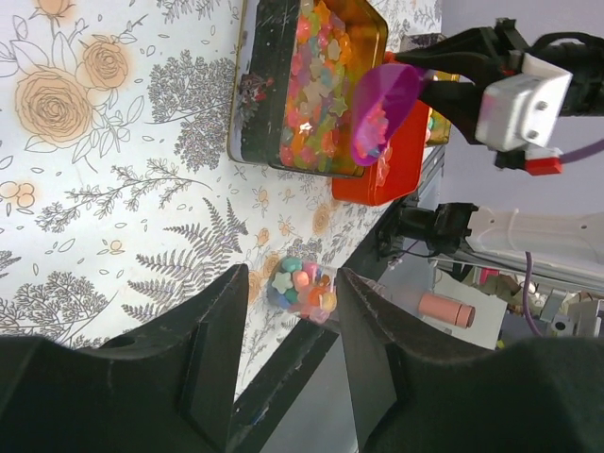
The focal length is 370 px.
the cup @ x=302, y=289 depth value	15.5 inches
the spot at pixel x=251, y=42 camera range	11.6 inches
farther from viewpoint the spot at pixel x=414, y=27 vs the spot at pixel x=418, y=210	the spot at pixel x=418, y=210
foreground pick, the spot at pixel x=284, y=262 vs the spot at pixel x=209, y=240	the spot at pixel x=209, y=240
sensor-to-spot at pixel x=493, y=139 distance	9.9 inches
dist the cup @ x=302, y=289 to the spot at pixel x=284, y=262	1.6 inches
